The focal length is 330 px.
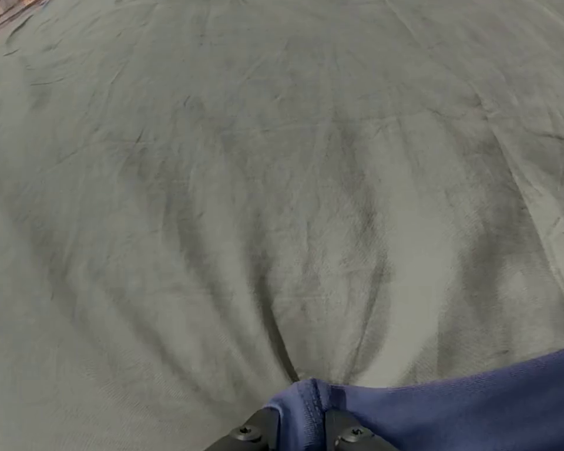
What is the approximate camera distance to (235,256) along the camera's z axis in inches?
4.40

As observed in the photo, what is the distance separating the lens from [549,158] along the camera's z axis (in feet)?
0.396

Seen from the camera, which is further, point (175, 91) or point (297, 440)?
point (175, 91)

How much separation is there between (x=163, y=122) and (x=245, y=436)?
0.142 m

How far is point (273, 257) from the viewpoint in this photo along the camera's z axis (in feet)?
0.358

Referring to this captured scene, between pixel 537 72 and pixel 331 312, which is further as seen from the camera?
pixel 537 72

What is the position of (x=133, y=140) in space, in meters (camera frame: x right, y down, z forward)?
(-0.073, -0.043, 0.153)

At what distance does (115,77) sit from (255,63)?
0.098 m

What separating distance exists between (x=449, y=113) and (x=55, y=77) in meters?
0.290

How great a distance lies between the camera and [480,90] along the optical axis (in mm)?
149

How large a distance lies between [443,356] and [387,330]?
1.9 centimetres

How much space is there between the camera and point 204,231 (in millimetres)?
119

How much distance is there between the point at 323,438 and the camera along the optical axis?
0.083m

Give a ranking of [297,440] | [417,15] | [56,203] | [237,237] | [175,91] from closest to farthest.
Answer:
[297,440] < [237,237] < [56,203] < [175,91] < [417,15]

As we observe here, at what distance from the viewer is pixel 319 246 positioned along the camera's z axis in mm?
109

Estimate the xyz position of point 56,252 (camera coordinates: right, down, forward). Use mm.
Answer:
(-99, 9, 125)

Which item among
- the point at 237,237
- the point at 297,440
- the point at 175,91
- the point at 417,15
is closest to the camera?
the point at 297,440

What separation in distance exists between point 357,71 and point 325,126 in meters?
0.049

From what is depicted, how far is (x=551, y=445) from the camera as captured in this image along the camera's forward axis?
7.1cm

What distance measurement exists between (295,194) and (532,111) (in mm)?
137

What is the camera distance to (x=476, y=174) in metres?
0.119

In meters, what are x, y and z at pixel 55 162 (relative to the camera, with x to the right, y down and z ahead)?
(-0.125, -0.038, 0.158)
